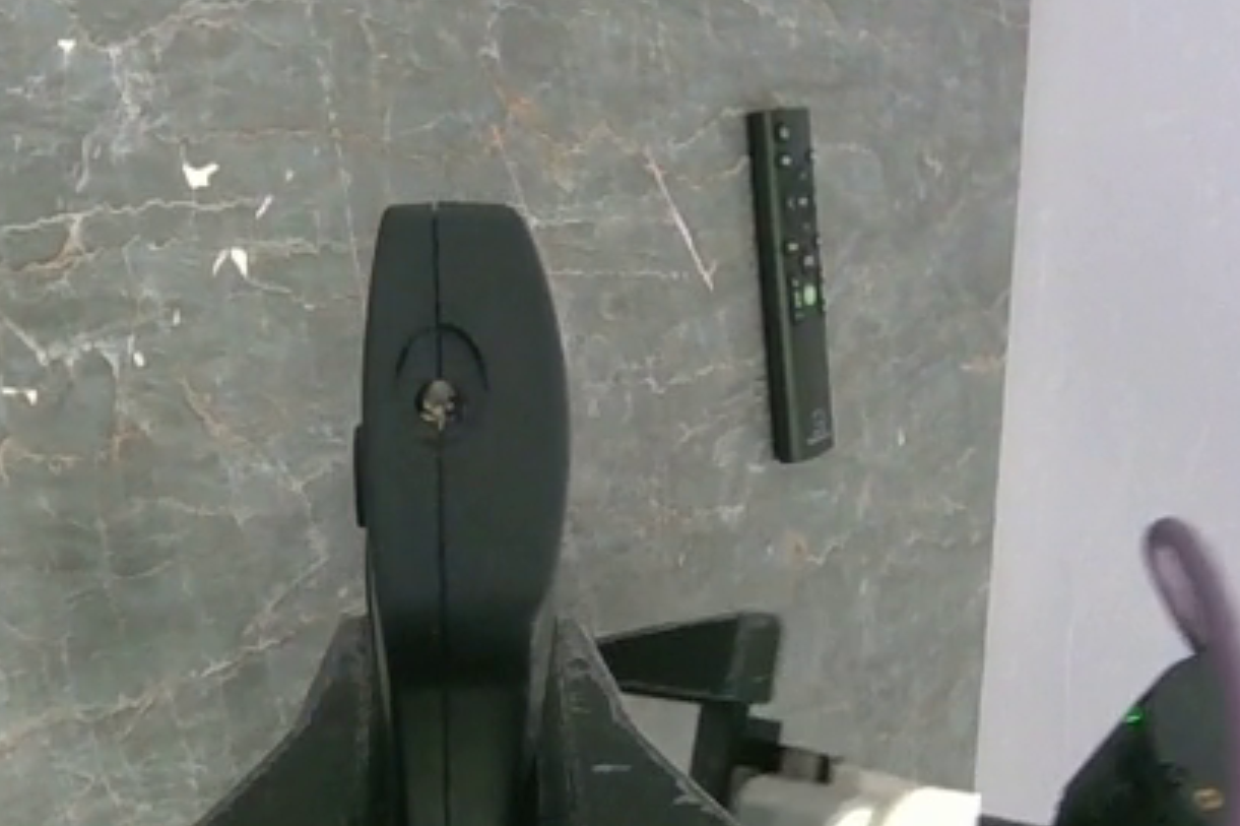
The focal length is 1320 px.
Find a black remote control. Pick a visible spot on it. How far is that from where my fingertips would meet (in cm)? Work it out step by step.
Where the fingertips would meet: pixel (472, 651), depth ≈ 14.9 cm
Black remote control: pixel (778, 129), depth ≈ 55.0 cm
Forward = object depth - fingertip depth = 55.0 - 14.9 = 40.1 cm
Right of the fingertips ≈ 12.2 cm
Down from the fingertips ≈ -16.7 cm
Straight-line distance = √(forward² + right² + down²) = √(40.1² + 12.2² + (-16.7)²) = 45.1 cm
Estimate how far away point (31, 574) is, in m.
0.312
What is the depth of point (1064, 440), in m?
0.805
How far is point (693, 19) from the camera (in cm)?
51.8
